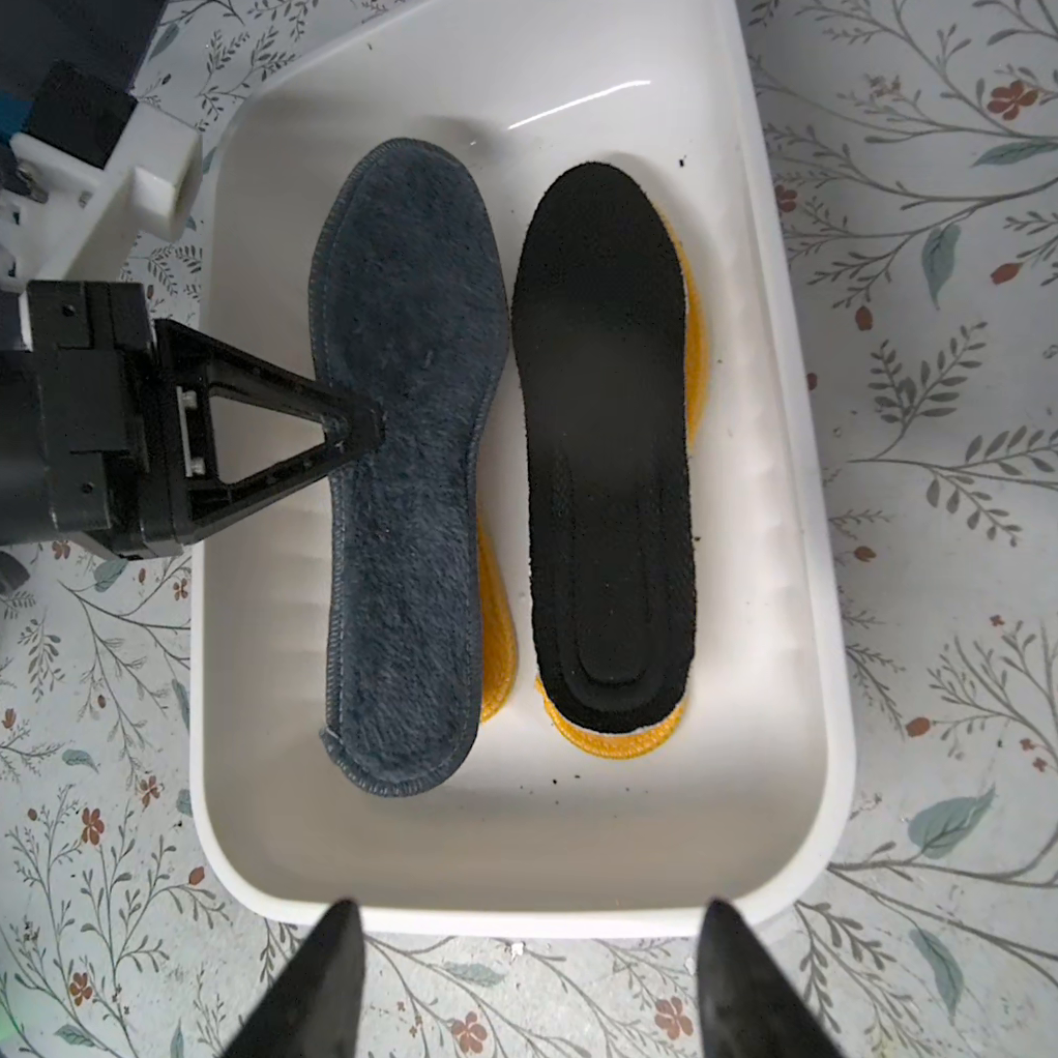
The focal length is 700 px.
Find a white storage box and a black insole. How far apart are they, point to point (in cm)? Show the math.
White storage box: pixel (578, 54), depth ≈ 30.0 cm
Black insole: pixel (598, 295), depth ≈ 29.9 cm
Offset across the image ≈ 9.8 cm
Depth offset = 30.0 - 29.9 = 0.1 cm
Distance = √(offset across the image² + depth offset²) = √(9.8² + 0.1²) = 9.8 cm
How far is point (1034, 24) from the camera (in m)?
0.28
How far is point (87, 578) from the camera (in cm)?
42.3
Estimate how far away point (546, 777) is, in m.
0.29
